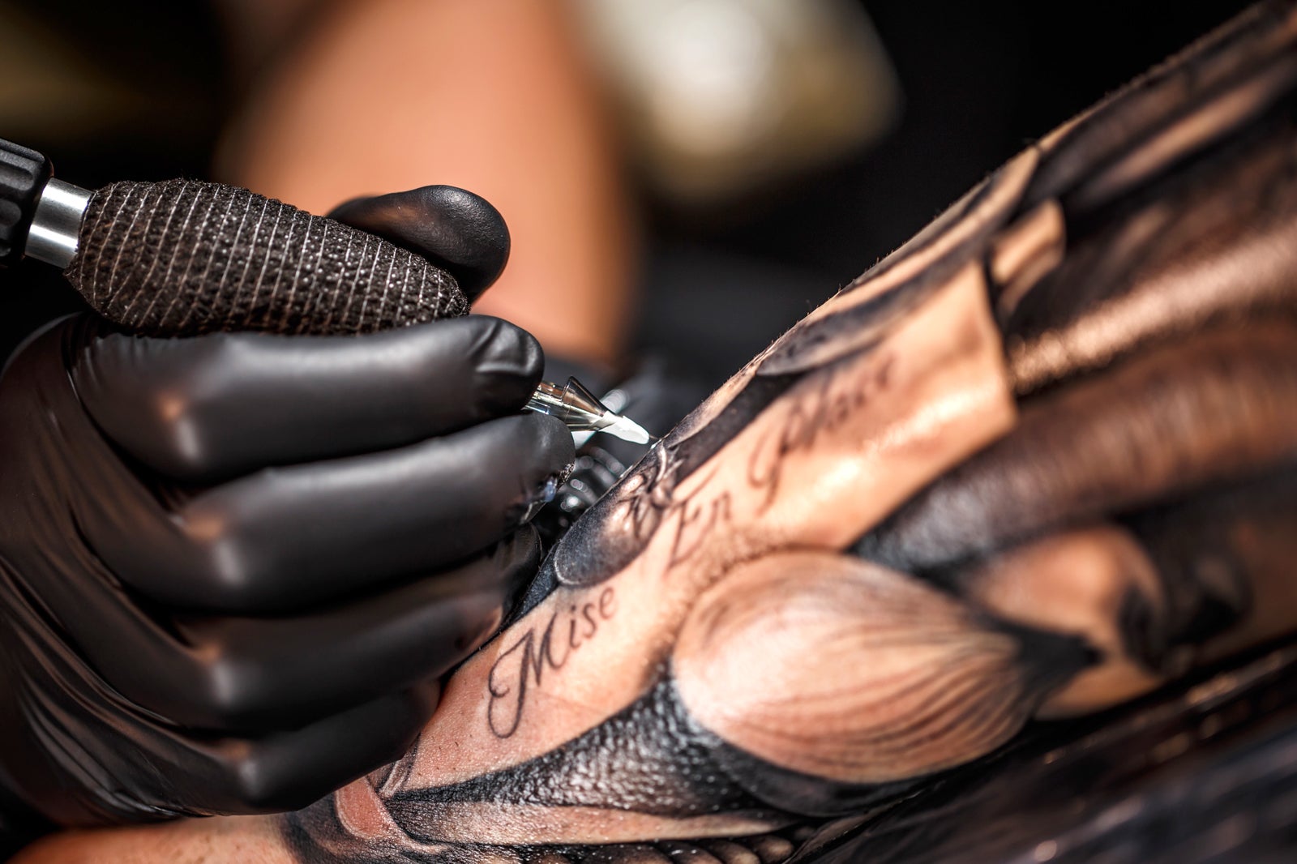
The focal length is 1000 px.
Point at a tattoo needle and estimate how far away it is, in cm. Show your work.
Location: (584, 412)
Edges: (535, 392), (652, 438)
Size in the image = √((652 - 535)² + (438 - 392)²) = 126 px
True size ≈ 2.3 cm
Distance from the camera = focal length × true size / size in the image = 1000 × 2.3 / 126 = 18.3 cm
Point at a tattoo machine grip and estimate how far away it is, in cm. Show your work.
Location: (243, 266)
Edges: (79, 243), (464, 297)
Size in the image = √((464 - 79)² + (297 - 243)²) = 389 px
True size ≈ 5.9 cm
Distance from the camera = focal length × true size / size in the image = 1000 × 5.9 / 389 = 15.2 cm
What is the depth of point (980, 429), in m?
0.135
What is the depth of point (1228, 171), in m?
0.130
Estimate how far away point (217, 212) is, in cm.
15.0
